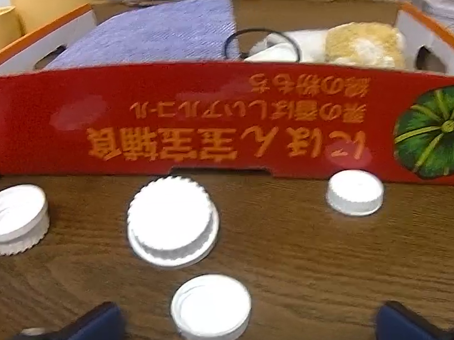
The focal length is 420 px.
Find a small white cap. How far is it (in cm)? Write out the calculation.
Pixel: (212, 309)
Edges: (169, 311), (251, 311)
Span in pixels = 251 - 169 = 82 px
Actual span ~ 3.1 cm
Distance = focal length * actual span / span in pixels = 420 * 3.1 / 82 = 15.9 cm
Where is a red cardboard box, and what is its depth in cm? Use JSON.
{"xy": [231, 138], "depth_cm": 21.7}
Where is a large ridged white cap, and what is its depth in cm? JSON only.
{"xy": [173, 220], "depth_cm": 17.5}
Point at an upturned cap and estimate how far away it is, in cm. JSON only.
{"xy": [12, 219], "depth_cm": 18.3}
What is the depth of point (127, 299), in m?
0.166
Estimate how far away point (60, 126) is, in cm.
21.4
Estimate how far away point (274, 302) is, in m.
0.166
